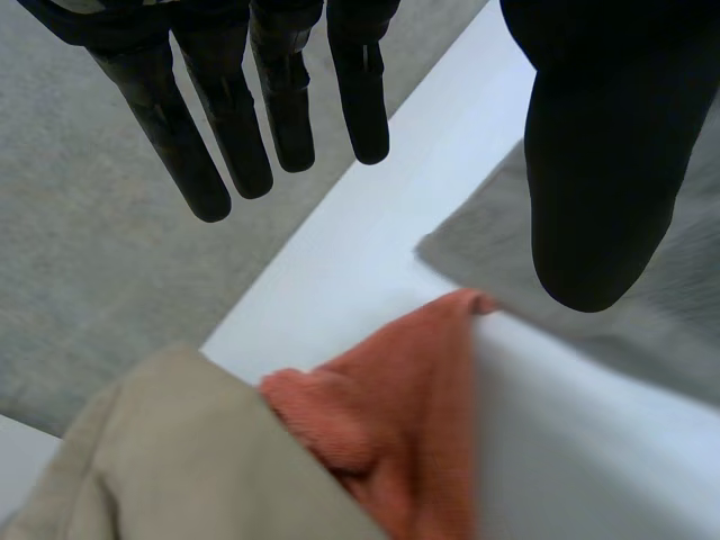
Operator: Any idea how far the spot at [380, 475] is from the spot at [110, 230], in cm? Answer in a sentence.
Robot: In the real scene, the spot at [380, 475] and the spot at [110, 230] are separated by 44.3cm, point to point.
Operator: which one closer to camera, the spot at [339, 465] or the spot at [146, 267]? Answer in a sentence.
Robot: From the camera's viewpoint, the closer of the spot at [339, 465] and the spot at [146, 267] is the spot at [339, 465].
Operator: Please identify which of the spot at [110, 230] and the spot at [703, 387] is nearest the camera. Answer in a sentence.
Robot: Depth-wise, of the spot at [110, 230] and the spot at [703, 387], the nearer is the spot at [703, 387].
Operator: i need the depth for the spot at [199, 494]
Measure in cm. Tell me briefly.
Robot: The spot at [199, 494] is at a depth of 16.2cm.
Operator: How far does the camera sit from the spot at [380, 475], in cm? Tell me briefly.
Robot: The camera is separated from the spot at [380, 475] by 22.6cm.
